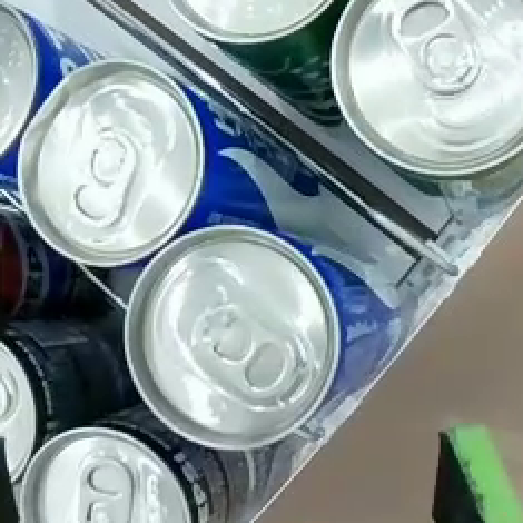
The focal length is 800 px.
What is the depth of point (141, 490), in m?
0.204
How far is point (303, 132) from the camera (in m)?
0.319
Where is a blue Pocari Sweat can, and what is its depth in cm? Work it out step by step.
Pixel: (250, 330)
Opposite edges: (162, 420), (326, 256)
Apparent span = sqrt((326 - 162)**2 + (420 - 256)**2) = 232 px
Real span ~ 5.4 cm
Distance from the camera = focal length * real span / apparent span = 800 * 5.4 / 232 = 18.6 cm
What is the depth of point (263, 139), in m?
0.329
